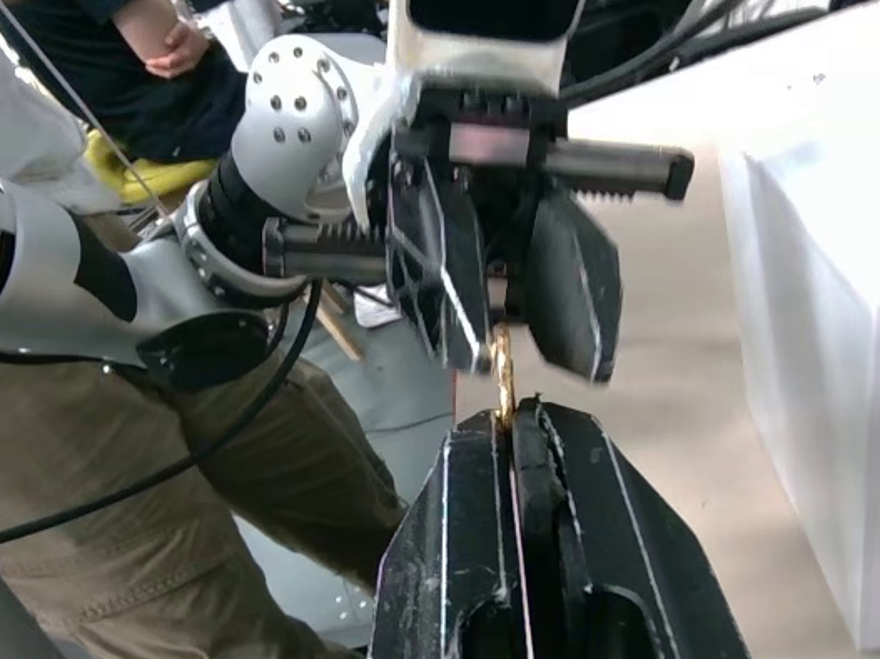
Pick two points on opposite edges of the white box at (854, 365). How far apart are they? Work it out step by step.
Real size ≈ 15.7 cm
Edge pixels: (854, 115), (854, 638)
Apparent size = 638 - 115 = 523 px
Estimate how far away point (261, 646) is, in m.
0.667
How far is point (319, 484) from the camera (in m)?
0.798
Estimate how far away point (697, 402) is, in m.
0.305
